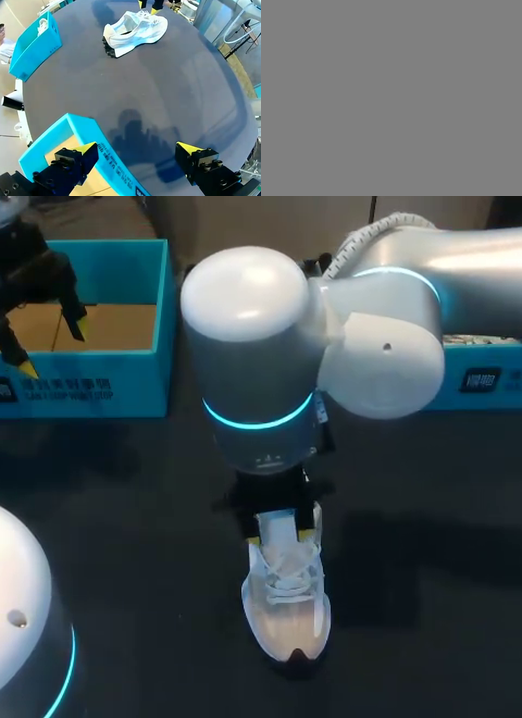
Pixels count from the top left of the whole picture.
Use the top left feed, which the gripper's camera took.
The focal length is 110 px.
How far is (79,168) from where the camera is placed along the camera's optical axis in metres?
0.065

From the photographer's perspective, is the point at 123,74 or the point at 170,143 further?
the point at 123,74

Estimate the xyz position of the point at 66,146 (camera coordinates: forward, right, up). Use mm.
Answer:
(298, -221, -159)

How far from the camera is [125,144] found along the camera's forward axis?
30.0 centimetres

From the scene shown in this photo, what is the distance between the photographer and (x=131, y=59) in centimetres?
37.2

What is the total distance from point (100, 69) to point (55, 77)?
207 millimetres

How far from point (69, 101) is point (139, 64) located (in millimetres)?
278

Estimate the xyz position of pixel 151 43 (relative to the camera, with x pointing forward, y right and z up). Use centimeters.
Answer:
(38.9, 8.0, 21.6)

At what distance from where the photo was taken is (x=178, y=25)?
0.422 meters

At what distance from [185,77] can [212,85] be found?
0.415ft

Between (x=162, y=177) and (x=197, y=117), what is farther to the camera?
(x=197, y=117)

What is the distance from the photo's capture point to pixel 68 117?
184mm

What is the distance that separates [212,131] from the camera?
0.293 m

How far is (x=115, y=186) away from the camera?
0.496ft

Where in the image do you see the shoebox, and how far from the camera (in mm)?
(120, 174), 210 mm

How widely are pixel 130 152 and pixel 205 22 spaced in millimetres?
936

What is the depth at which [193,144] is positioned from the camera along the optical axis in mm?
287

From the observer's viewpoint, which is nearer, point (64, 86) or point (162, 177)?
point (162, 177)
